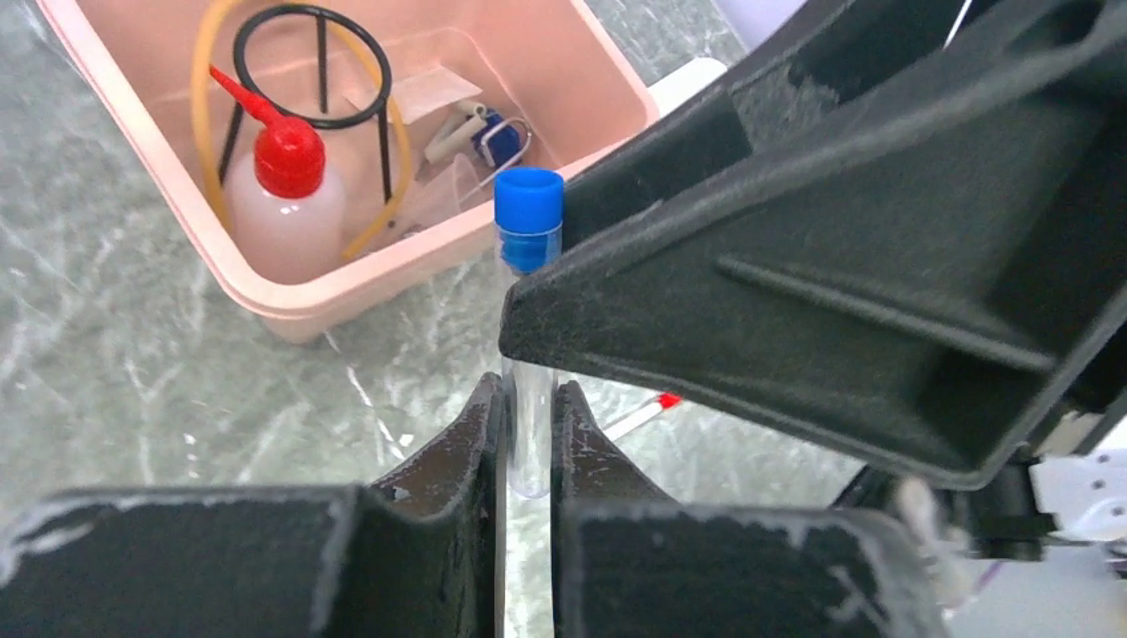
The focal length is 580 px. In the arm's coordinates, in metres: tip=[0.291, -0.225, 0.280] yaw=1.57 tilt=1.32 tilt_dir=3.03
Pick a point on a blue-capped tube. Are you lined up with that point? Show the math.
Blue-capped tube: at (526, 186)
Going straight down, the gripper lands at: (538, 389)
Offset right in the image ≈ -0.025 m
Offset up in the image ≈ 0.018 m
Image right, in the arm's axes = (cos(yaw), sin(yaw)) = (cos(1.57), sin(1.57)) = (0.001, 1.000)
Image up, in the arm's axes = (-sin(yaw), cos(yaw)) = (-1.000, 0.001)
Move = offset right * image right + offset up * image up = -0.025 * (0.001, 1.000) + 0.018 * (-1.000, 0.001) = (-0.018, -0.025) m
Goal = tip + move = (0.291, -0.225) + (-0.018, -0.025) = (0.273, -0.250) m
Length of the move = sqrt((-0.018)^2 + (-0.025)^2) = 0.031 m
Lined up (within 0.02 m)? 0.031 >= 0.02, so no
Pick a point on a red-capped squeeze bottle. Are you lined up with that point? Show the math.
Red-capped squeeze bottle: at (287, 200)
Going straight down, the gripper lands at: (538, 389)
Offset right in the image ≈ -0.086 m
Offset up in the image ≈ 0.133 m
Image right, in the arm's axes = (cos(yaw), sin(yaw)) = (cos(1.57), sin(1.57)) = (0.001, 1.000)
Image up, in the arm's axes = (-sin(yaw), cos(yaw)) = (-1.000, 0.001)
Move = offset right * image right + offset up * image up = -0.086 * (0.001, 1.000) + 0.133 * (-1.000, 0.001) = (-0.133, -0.086) m
Goal = tip + move = (0.291, -0.225) + (-0.133, -0.086) = (0.158, -0.311) m
Length of the move = sqrt((-0.133)^2 + (-0.086)^2) = 0.158 m
Lined up (within 0.02 m)? 0.158 >= 0.02, so no
